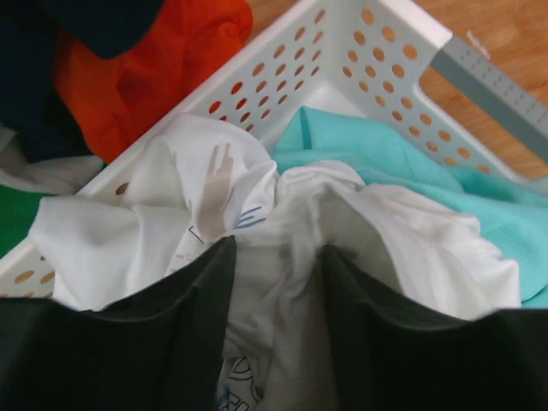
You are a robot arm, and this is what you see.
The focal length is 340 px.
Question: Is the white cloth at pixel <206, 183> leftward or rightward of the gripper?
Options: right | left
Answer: left

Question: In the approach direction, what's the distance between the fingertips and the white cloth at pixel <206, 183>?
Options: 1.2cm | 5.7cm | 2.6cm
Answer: 1.2cm

